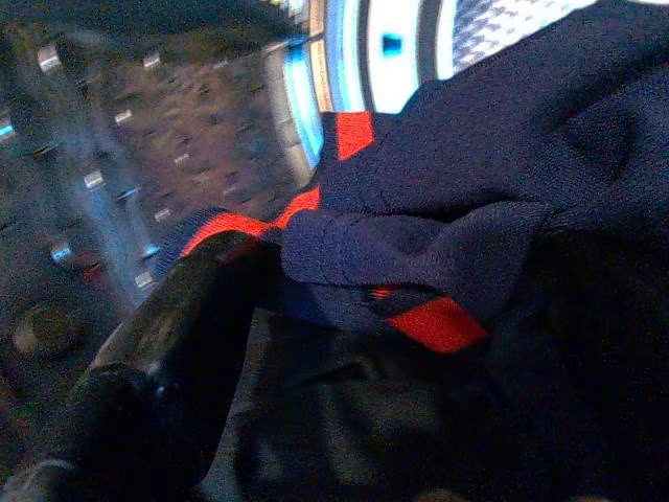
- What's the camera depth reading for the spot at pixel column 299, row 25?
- Somewhere near 14.8 in.
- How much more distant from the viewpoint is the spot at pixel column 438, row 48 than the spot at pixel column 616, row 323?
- 12.6 in.
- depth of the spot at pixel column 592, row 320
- I'd say 3.1 in.
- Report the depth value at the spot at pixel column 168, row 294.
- Around 2.5 in.
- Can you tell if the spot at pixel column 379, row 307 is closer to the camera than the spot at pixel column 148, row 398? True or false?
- False.
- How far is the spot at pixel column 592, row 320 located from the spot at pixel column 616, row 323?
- ~0.2 in
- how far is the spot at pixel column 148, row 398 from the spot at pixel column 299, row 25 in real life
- About 15.3 in apart.
